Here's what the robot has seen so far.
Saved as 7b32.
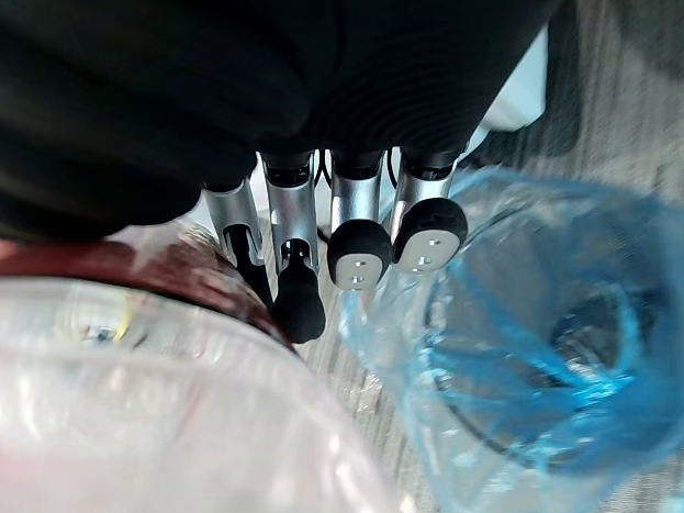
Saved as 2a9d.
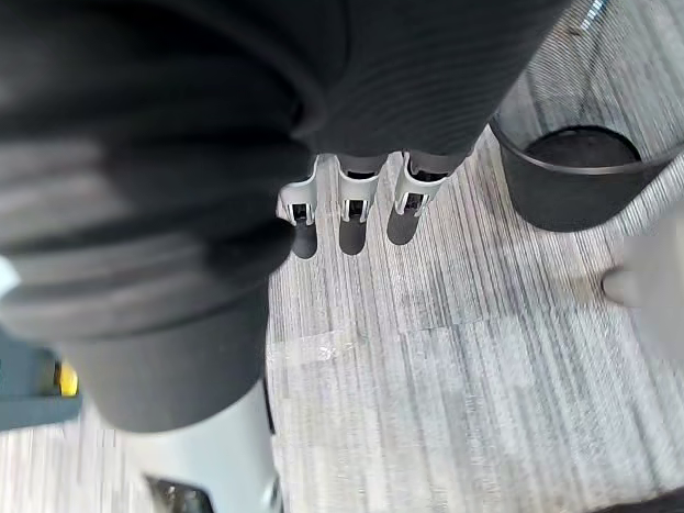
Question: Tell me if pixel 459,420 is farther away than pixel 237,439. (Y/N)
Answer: Y

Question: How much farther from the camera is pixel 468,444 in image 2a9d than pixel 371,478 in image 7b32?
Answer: 45.2cm

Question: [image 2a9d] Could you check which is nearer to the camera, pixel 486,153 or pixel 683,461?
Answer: Pixel 683,461

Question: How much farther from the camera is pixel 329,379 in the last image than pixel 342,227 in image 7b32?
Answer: 54.5cm

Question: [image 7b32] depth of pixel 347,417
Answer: 7.4cm

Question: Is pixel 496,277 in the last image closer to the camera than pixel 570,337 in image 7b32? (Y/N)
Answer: N

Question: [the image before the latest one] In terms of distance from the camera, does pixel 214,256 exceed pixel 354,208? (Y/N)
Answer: N

